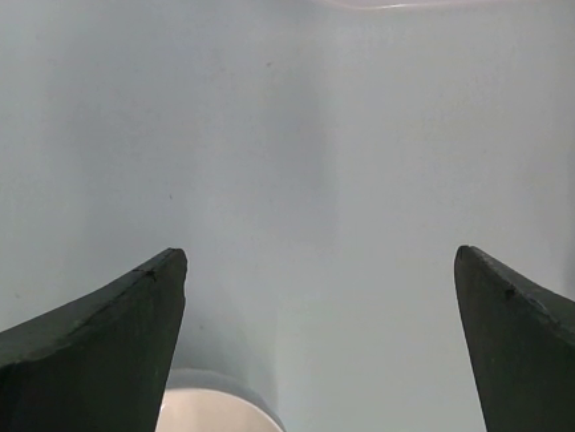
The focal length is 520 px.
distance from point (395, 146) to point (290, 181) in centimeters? 6.6 centimeters
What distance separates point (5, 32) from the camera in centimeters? 26.3 centimeters
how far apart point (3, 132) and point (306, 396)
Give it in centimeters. 22.4 centimeters
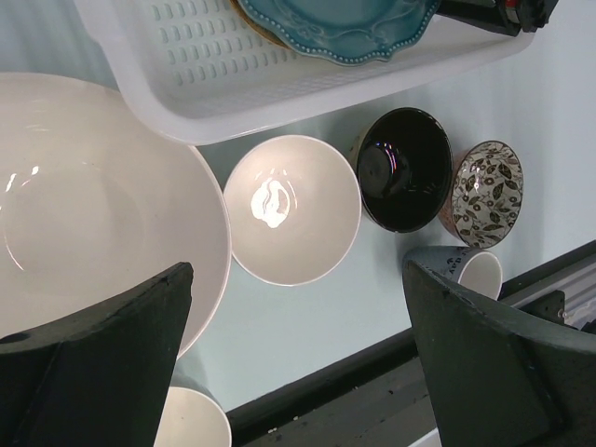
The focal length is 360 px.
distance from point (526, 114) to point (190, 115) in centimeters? 46.8 centimeters
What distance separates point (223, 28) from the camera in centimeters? 29.0 centimeters
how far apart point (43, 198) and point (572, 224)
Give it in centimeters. 69.4 centimeters
